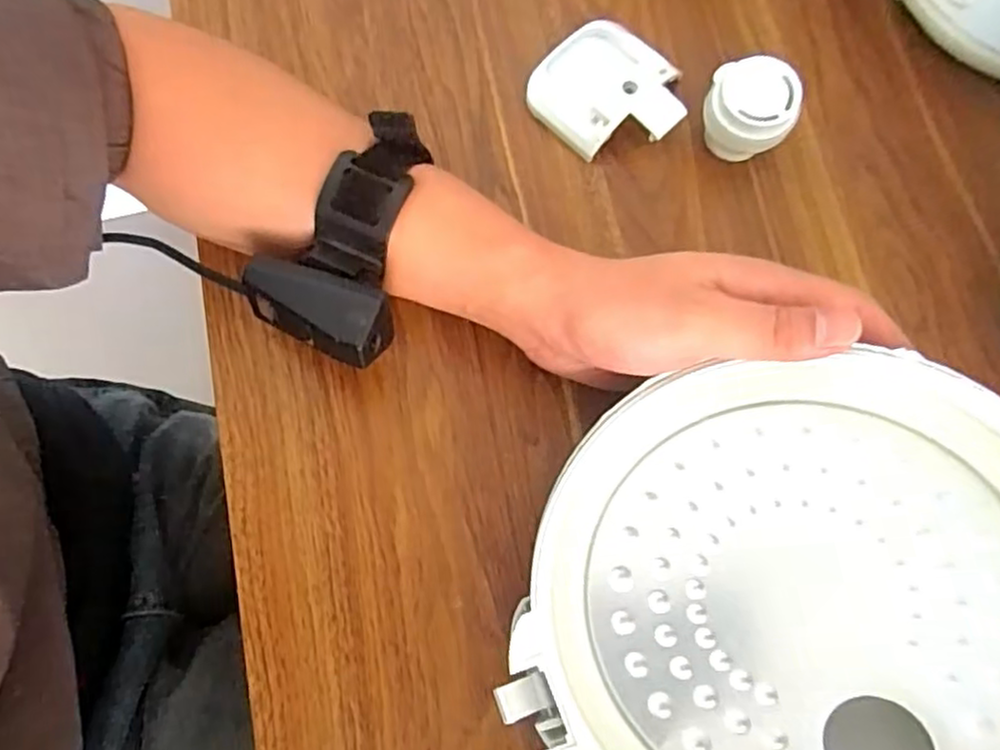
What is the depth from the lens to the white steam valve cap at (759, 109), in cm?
35.9
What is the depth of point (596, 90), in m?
0.364
